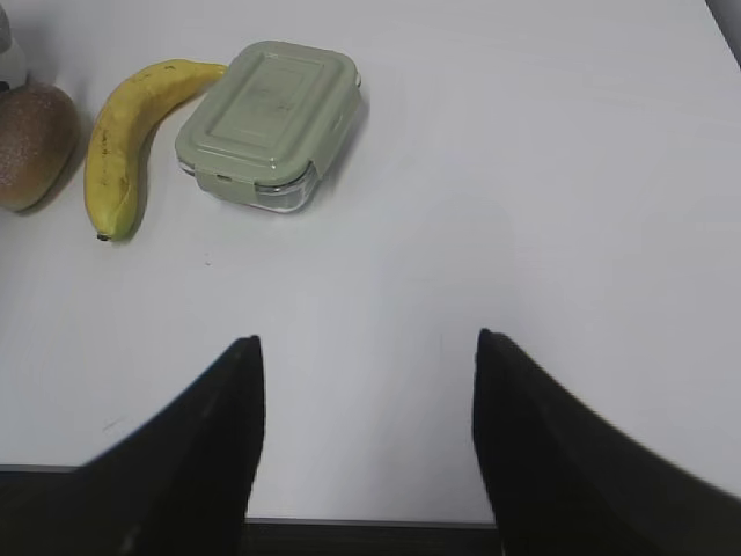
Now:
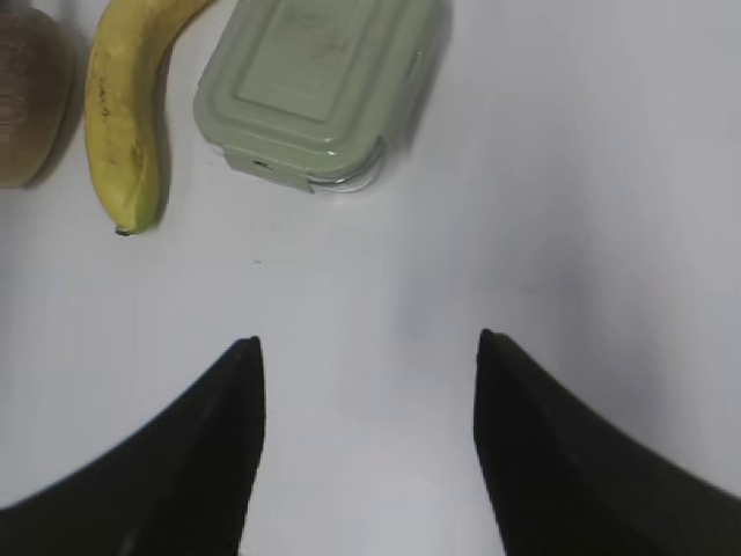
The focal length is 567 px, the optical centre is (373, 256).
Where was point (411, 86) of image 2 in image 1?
[335, 136]
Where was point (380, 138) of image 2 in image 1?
[311, 162]
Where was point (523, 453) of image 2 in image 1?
on the gripper
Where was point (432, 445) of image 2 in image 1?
[343, 393]
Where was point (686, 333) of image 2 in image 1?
[533, 306]
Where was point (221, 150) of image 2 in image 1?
[193, 169]
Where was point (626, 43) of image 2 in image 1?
[487, 130]
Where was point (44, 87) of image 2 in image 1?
[58, 135]
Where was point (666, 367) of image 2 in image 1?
[520, 330]
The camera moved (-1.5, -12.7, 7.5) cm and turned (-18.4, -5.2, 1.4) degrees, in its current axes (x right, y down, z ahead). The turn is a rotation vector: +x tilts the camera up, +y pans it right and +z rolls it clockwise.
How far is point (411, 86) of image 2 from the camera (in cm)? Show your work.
Same point in image 1: (335, 136)
Lens distortion: small
Without the rotation = (335, 136) rotated by (18.4, 5.2, -1.4) degrees = (380, -75)
Disparity in y = -75 − 86 = -161 px
Pixels from centre = -75 − 256 = -331 px
Depth = (focal length × move down − pixels from centre × move ahead) / disparity = (567 × (-12.7) − (-331) × 7.5) / (-161) = (-7200.9 − (-2482.5)) / (-161) = -4718.4 / (-161) = 29.3 cm
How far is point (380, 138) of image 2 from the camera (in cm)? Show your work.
Same point in image 1: (311, 162)
Lens distortion: small
Without the rotation = (311, 162) rotated by (18.4, 5.2, -1.4) degrees = (354, -41)
Disparity in y = -41 − 138 = -179 px
Pixels from centre = -41 − 256 = -297 px
Depth = (focal length × move down − pixels from centre × move ahead) / disparity = (567 × (-12.7) − (-297) × 7.5) / (-179) = (-7200.9 − (-2227.5)) / (-179) = -4973.4 / (-179) = 27.8 cm
